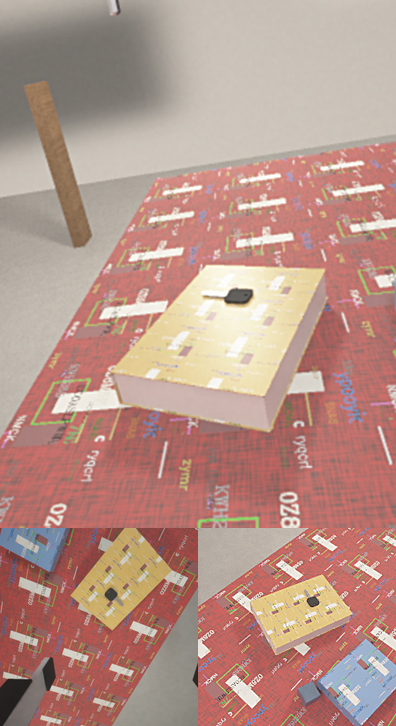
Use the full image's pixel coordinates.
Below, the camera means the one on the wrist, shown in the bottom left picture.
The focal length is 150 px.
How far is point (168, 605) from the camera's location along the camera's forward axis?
1.320 feet

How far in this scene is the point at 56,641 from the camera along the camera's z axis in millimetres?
460

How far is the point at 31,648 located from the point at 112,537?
0.39 metres

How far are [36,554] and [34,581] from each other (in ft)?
0.25

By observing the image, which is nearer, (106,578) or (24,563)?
(106,578)

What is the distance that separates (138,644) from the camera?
17.82 inches

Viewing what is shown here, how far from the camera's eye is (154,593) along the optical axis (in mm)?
391

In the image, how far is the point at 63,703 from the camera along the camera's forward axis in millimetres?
561

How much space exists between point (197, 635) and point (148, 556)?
4.553 ft

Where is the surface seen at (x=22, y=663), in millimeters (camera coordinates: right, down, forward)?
(-251, 121, 498)

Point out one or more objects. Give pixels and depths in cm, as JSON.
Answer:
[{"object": "key", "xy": [112, 595], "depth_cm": 36.0}, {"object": "book", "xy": [123, 575], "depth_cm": 34.4}]

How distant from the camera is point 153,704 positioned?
1760 mm

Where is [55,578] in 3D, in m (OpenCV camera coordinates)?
(-0.113, -0.126, 0.389)

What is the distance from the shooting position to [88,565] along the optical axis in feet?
1.22

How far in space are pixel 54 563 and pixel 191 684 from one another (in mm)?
1907

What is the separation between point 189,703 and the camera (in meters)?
1.74
